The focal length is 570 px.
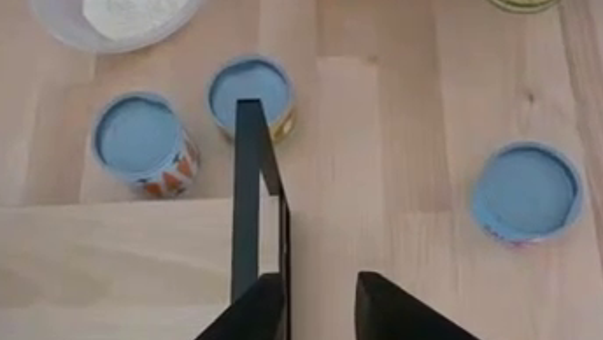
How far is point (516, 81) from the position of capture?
0.44 meters

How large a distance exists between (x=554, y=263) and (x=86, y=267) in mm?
314

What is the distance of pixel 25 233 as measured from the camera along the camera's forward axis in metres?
0.38

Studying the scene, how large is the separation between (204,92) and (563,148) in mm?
273

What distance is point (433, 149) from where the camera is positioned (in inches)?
16.71

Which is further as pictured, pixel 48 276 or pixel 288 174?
pixel 288 174

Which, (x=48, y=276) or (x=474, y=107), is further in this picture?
(x=474, y=107)

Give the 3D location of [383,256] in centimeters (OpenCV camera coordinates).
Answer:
(5.6, 6.1, 39.9)

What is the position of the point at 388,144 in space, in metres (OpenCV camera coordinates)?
(0.063, -0.018, 0.428)

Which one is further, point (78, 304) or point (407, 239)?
point (407, 239)

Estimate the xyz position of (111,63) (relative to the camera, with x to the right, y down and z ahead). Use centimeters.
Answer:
(-16.1, -8.9, 47.4)

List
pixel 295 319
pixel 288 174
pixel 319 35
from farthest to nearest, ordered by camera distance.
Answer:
pixel 319 35
pixel 288 174
pixel 295 319

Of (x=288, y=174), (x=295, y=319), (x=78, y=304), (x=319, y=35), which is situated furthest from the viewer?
(x=319, y=35)

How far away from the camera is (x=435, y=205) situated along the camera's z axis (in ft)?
1.34

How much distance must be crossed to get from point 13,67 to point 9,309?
0.741 feet

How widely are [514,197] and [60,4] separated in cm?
37.7

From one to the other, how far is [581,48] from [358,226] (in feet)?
0.72

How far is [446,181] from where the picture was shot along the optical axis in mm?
415

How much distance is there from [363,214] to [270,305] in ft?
1.07

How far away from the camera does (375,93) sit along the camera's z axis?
0.44 metres

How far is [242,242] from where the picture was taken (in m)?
0.23

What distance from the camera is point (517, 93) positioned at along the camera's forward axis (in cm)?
43.5

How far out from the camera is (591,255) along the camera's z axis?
1.282 feet
